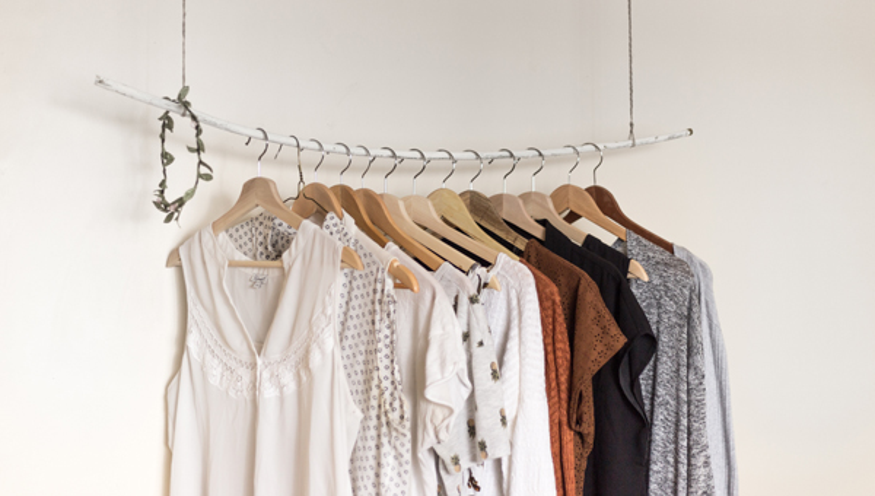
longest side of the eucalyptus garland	0.30 metres.
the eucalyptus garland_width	0.12 metres.
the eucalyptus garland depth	1.97 metres.
